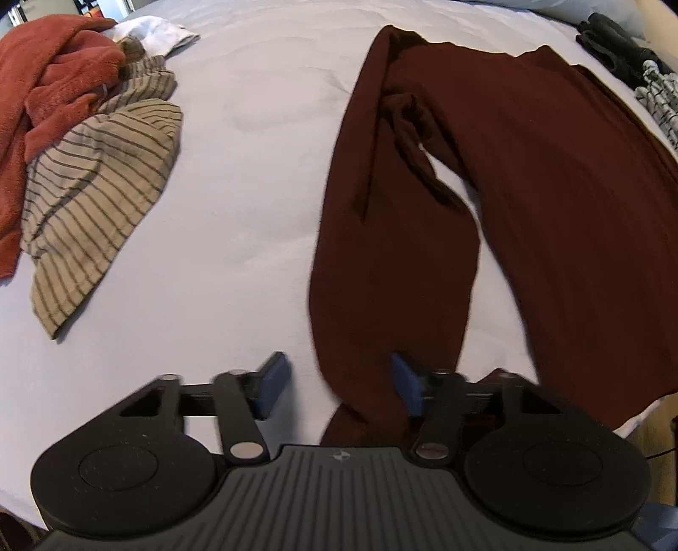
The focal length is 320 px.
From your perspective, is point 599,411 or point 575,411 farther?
point 599,411

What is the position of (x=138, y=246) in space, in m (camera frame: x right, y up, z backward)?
(-0.155, 0.029, -0.206)

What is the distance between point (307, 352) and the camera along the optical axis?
0.572 ft

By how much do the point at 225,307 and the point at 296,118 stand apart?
0.176 metres

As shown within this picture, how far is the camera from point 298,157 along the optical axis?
0.230m

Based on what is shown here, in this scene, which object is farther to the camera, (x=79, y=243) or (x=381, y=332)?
(x=79, y=243)

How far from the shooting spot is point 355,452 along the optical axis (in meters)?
0.062

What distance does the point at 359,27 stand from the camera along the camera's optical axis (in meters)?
0.349

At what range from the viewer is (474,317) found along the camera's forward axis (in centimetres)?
17.7

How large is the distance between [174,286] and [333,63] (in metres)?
0.291

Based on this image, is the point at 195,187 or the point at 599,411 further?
the point at 195,187

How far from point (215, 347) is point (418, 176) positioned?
0.175 m

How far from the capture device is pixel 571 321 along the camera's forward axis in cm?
16.2

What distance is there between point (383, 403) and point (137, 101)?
0.377 m

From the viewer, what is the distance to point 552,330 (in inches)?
6.32

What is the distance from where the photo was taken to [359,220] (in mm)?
192

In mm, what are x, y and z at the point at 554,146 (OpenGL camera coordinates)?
(195, 126, -222)

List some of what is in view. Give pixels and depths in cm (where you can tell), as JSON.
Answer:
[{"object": "pale grey bed sheet", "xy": [237, 254], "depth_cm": 19.9}, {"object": "white cloth", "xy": [153, 31]}, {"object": "rust-red garment", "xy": [55, 76]}]
